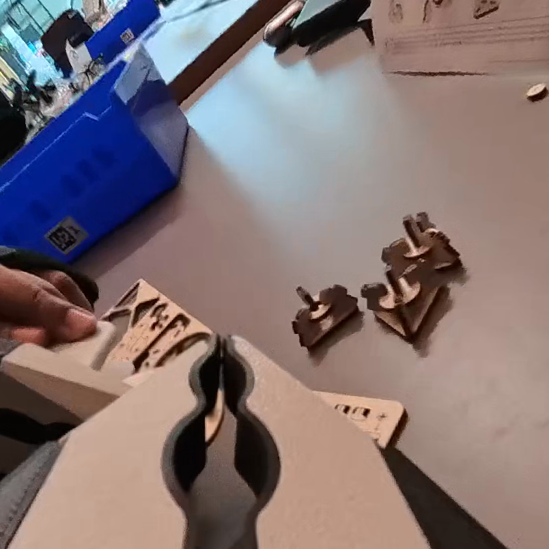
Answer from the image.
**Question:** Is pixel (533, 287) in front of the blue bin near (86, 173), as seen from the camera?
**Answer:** yes

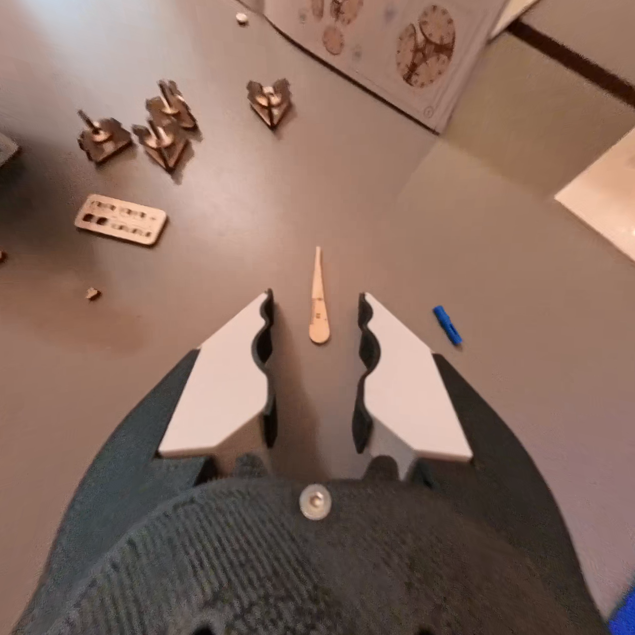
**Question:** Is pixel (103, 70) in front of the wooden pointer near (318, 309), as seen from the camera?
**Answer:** no

